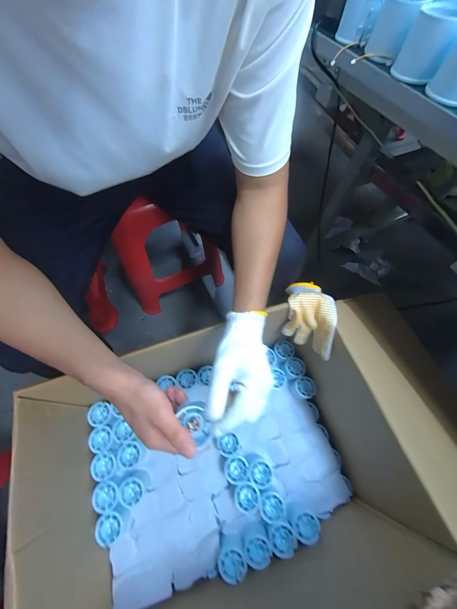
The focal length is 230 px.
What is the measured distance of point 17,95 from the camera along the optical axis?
0.202 meters

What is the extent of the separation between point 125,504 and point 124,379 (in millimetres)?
411

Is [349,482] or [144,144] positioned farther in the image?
[349,482]

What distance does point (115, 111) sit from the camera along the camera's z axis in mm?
231

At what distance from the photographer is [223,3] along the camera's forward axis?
0.192 metres

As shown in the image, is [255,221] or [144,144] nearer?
[144,144]

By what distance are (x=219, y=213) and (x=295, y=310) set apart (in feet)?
0.782

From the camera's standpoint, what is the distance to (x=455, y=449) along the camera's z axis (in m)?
0.382

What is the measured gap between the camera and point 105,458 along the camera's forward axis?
540 millimetres

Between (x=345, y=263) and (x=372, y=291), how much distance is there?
174mm

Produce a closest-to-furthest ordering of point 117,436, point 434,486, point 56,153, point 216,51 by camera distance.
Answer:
point 216,51, point 56,153, point 434,486, point 117,436

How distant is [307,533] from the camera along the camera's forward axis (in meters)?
0.495

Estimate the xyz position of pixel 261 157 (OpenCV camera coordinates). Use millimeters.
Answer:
(44, -198, 312)

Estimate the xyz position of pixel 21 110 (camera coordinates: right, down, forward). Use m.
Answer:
(-0.190, -0.178, 0.212)

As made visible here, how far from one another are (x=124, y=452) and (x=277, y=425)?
388 millimetres

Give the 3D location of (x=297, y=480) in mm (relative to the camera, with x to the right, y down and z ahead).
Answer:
(171, 436, 576)

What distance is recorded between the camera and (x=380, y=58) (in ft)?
1.005

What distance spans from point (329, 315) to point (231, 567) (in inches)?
21.53

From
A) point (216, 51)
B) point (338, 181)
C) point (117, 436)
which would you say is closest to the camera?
point (216, 51)

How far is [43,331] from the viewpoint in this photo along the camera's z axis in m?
0.276

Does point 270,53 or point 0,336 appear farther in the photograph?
point 0,336

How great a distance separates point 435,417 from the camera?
0.403m

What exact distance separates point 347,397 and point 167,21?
60.4cm
